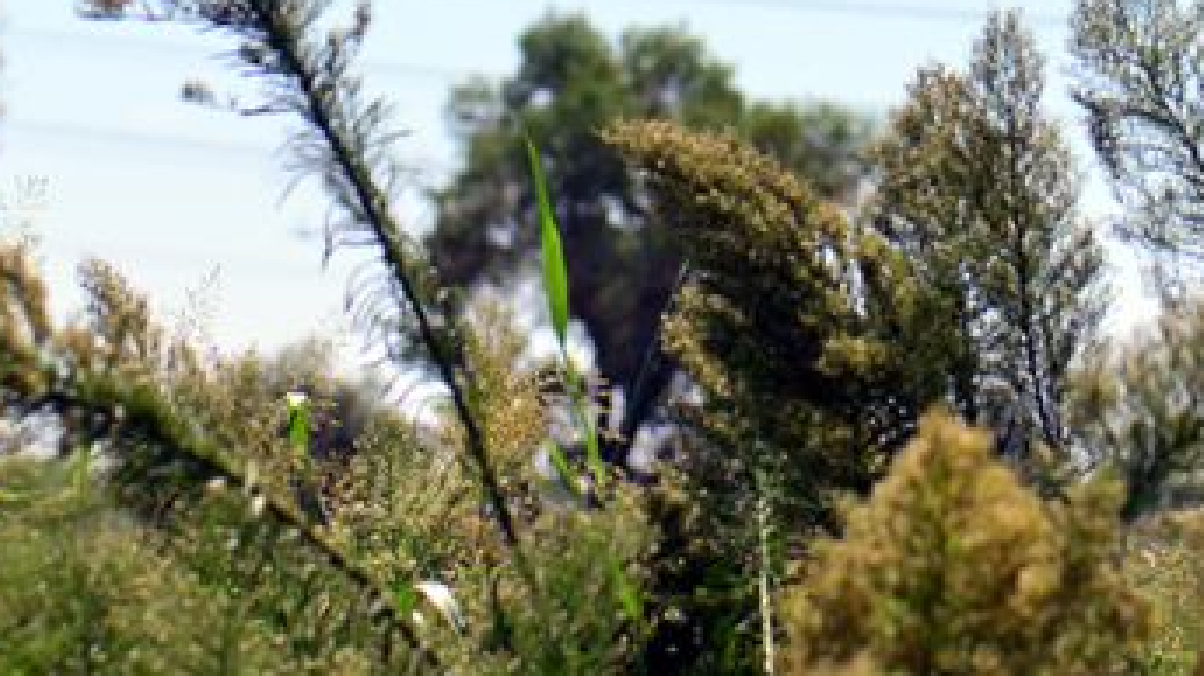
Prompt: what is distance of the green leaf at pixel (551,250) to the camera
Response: 6.9 ft.

